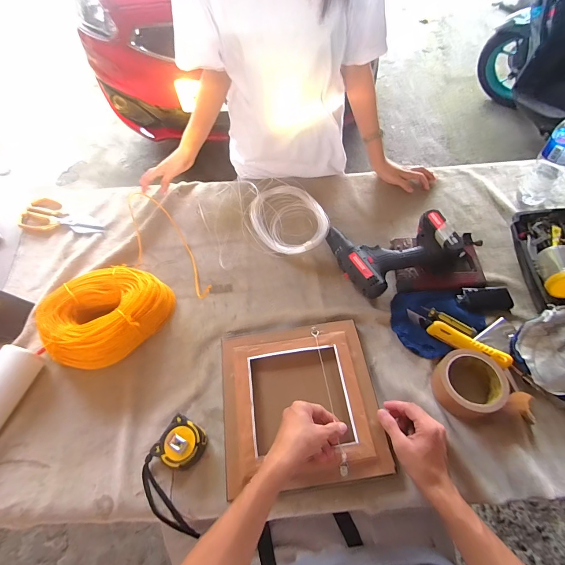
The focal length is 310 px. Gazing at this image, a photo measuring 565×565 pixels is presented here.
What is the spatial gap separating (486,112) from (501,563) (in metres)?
2.737

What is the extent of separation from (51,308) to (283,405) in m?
0.445

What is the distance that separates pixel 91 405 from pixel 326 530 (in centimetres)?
43.9

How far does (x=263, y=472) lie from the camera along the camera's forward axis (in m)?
0.390

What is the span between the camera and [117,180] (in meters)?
2.092

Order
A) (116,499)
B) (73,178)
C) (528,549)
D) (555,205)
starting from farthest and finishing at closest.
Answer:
(73,178)
(528,549)
(555,205)
(116,499)

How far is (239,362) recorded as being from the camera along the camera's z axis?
54.8 centimetres

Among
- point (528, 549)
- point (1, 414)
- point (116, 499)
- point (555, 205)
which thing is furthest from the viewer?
point (528, 549)

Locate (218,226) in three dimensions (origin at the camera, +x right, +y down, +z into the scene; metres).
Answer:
(-0.151, -0.131, 0.733)

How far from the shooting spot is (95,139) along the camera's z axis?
91.17 inches

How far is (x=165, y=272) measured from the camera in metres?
0.689

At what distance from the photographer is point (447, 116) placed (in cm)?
229.6

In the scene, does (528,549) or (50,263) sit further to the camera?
(528,549)

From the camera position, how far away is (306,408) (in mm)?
463

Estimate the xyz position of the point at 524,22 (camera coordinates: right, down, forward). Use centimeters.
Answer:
(145.9, -156.7, 188.1)

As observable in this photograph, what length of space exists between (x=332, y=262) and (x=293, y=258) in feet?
0.285

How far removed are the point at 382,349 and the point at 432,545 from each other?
284mm

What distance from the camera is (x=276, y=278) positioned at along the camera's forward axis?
26.25 inches

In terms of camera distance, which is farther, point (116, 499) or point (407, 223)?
point (407, 223)

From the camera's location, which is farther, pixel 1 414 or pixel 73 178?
pixel 73 178

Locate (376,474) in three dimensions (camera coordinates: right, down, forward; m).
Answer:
(0.136, 0.279, 0.453)

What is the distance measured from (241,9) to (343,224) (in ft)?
1.477

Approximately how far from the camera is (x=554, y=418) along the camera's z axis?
482 millimetres
